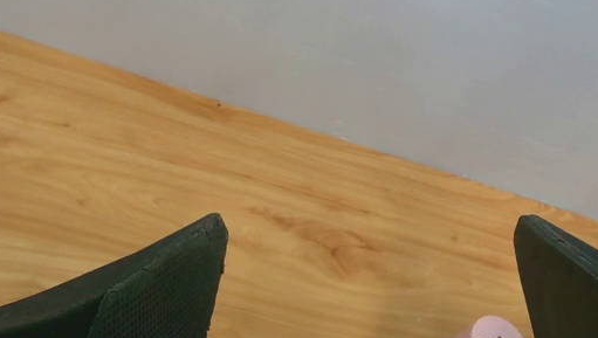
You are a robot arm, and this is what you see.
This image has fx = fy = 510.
Query: Point (42, 246) vs point (322, 236): is the first one nearer the camera?
Result: Yes
Query: Looking at this photo, is point (234, 114) or point (379, 41) farther from where the picture was taken? Use a full sentence.
Result: In this photo, of point (234, 114) and point (379, 41), the more distant one is point (234, 114).
Query: Please give distance of point (42, 246) from point (322, 236). [centimetres] Tell me briefly.
Result: Going straight from point (42, 246) to point (322, 236) covers 23.0 cm.
Query: I need to know which is nearer the camera, point (354, 336) or point (179, 48). Use a full sentence.
Result: Of point (354, 336) and point (179, 48), the lower depth value goes to point (354, 336).
Query: Camera-to-point (269, 212) range (centimetres)? Tell me briefly.
Result: The camera depth at point (269, 212) is 49.5 cm.
